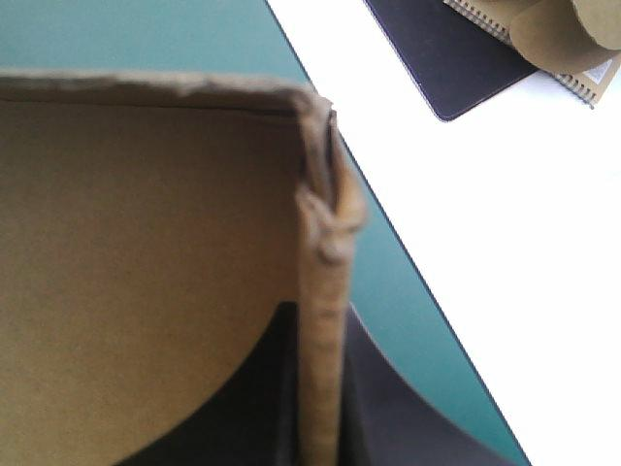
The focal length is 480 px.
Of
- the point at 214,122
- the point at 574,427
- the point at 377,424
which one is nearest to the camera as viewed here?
the point at 377,424

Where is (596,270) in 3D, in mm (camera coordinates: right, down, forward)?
(252, 52, 425)

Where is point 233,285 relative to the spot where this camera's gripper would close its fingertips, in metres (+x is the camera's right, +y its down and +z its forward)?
(-0.028, -0.006, 0.043)

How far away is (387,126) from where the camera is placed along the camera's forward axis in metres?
0.427

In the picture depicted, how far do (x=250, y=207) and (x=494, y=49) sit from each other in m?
0.382

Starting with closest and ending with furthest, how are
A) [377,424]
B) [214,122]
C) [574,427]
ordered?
[377,424] → [214,122] → [574,427]

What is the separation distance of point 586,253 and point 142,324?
1.307 feet

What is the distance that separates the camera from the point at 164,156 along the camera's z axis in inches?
6.27

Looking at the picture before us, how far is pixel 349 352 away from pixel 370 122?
35.2cm

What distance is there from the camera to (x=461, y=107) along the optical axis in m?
0.442

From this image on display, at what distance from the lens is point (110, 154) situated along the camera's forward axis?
16.0cm

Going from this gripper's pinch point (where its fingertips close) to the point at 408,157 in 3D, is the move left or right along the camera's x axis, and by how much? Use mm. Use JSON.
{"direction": "right", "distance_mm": 87}

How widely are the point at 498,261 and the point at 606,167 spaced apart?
14.2 cm

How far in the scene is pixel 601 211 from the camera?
0.437 metres

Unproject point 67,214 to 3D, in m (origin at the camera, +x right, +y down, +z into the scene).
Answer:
(-0.082, 0.001, 0.163)

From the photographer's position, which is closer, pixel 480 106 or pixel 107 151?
pixel 107 151

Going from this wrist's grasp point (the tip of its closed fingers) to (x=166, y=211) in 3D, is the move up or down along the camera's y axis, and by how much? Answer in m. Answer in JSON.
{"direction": "up", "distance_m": 0.032}

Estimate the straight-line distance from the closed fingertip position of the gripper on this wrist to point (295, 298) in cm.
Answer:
4.4

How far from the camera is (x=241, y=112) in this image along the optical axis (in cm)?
15.7

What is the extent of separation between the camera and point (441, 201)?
422 millimetres

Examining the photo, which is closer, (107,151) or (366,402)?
(366,402)

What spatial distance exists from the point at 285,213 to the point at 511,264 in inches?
12.49

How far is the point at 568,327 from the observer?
41.0 cm

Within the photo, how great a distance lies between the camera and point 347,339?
0.322 feet

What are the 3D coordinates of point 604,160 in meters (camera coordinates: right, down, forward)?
(0.272, -0.046, 0.447)

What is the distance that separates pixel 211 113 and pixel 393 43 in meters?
0.330
